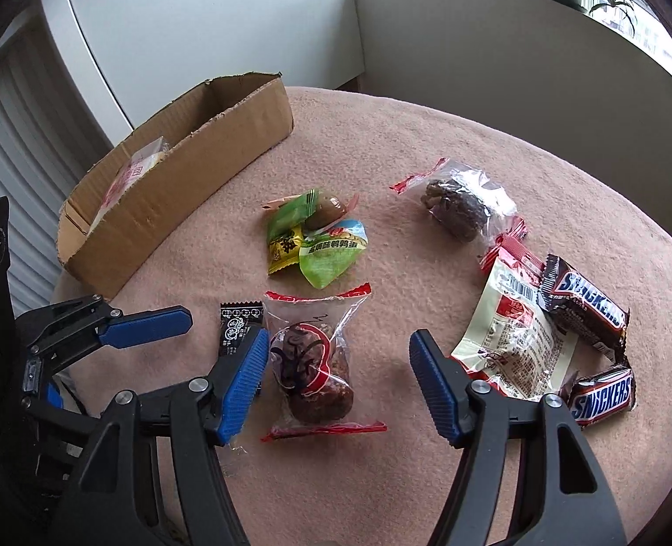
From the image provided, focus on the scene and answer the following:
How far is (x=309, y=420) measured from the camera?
0.11m

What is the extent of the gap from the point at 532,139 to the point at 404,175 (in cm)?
56.4

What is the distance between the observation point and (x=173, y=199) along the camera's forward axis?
0.592 ft

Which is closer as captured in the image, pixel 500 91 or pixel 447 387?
pixel 447 387

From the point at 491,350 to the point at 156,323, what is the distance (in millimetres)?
174

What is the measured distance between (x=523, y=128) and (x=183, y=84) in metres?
0.70

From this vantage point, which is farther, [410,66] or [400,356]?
[410,66]

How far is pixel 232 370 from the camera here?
3.24 inches

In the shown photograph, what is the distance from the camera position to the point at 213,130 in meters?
0.17

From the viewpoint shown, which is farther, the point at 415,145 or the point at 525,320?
the point at 415,145

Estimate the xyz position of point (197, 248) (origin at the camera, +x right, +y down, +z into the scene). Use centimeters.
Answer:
(-10.2, -1.7, 17.8)

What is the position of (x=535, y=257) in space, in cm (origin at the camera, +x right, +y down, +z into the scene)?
(12.3, -0.8, 13.2)

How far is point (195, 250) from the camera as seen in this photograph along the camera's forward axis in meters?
0.18

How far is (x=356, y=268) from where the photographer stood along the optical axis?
151 millimetres

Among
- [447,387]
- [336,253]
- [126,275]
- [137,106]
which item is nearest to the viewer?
[447,387]

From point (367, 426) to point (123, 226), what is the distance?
0.21 m

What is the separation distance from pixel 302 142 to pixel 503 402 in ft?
0.79

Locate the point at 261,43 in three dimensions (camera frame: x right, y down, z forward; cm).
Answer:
(-13.5, -41.1, 33.8)

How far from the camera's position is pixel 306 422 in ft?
0.35

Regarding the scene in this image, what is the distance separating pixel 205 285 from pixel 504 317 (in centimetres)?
17.5

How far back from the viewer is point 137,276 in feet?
0.58

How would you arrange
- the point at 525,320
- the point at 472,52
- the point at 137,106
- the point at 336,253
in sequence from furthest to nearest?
the point at 472,52 → the point at 137,106 → the point at 336,253 → the point at 525,320

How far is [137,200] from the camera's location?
0.499 feet
